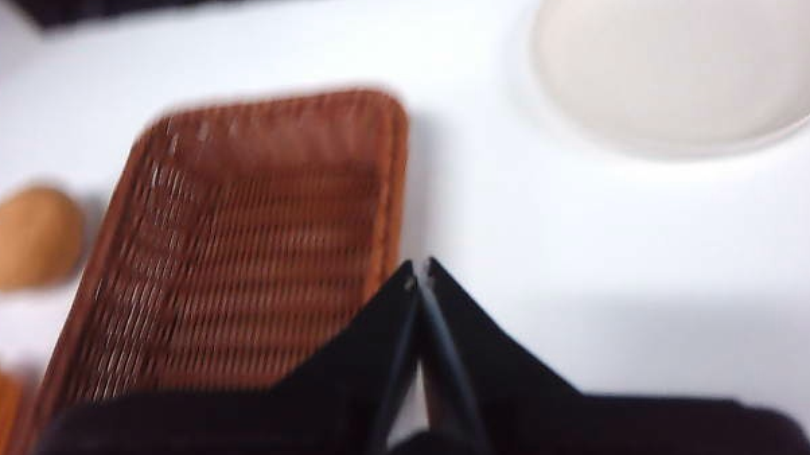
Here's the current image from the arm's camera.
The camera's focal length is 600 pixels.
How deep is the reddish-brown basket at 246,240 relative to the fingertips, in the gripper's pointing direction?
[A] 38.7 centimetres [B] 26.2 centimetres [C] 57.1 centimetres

B

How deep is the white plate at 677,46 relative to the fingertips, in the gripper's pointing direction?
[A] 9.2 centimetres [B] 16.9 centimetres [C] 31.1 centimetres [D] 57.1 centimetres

C

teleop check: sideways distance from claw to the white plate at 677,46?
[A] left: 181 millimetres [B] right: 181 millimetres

B

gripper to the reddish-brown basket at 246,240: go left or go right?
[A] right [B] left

B

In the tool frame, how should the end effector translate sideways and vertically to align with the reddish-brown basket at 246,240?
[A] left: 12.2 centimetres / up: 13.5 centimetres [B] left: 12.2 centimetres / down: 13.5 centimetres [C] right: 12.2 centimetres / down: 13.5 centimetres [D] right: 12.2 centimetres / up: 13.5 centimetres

B

